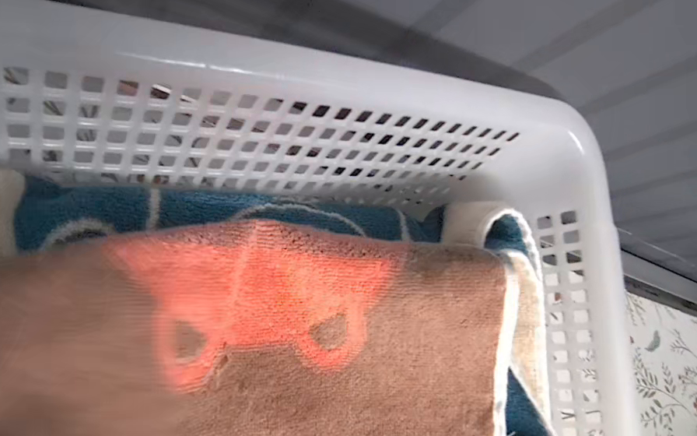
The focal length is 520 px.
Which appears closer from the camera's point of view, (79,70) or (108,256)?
(79,70)

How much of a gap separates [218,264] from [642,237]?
418 millimetres

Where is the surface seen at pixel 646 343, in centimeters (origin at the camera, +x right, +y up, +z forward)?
(27.4, -11.0, 47.1)

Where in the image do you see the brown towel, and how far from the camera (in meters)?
(290, 403), 0.233 meters

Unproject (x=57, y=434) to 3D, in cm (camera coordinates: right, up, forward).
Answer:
(-9.7, -6.7, 16.7)

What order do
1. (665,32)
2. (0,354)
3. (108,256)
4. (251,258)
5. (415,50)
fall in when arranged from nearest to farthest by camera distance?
(0,354) < (108,256) < (251,258) < (665,32) < (415,50)

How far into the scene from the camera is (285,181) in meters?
0.25

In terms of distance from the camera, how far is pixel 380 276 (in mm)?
241

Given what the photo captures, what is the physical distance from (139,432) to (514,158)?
0.738 ft

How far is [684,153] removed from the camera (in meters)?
0.34

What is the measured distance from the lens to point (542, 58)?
275 mm

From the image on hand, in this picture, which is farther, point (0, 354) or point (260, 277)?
point (260, 277)

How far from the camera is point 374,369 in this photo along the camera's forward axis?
10.00 inches

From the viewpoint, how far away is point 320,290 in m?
0.24

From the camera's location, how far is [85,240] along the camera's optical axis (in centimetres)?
19.1

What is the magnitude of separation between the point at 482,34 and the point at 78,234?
199mm

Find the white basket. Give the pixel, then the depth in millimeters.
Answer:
[234,59], 187 millimeters

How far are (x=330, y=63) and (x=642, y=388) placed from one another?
1.367 ft

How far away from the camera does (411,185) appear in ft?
0.98
